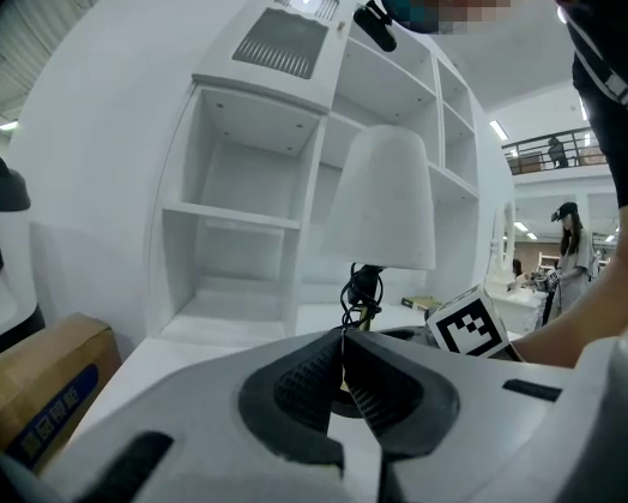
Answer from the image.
How far back from the lens is point (279, 249) in centimeters? Just the number.
57.8
Seen from the camera, which is farther off, the shade @ (382, 202) or point (198, 316)?
point (198, 316)
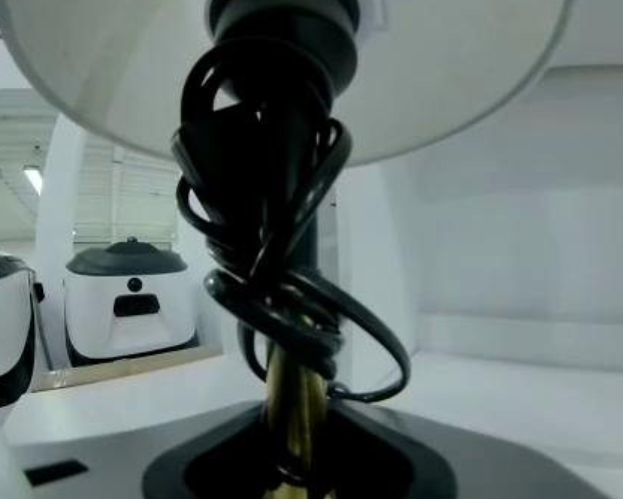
How far back from the lens is point (105, 190) in centimeters? Just the number.
283.3
Seen from the camera, which is farther off, point (448, 145) or point (138, 407)?
point (448, 145)
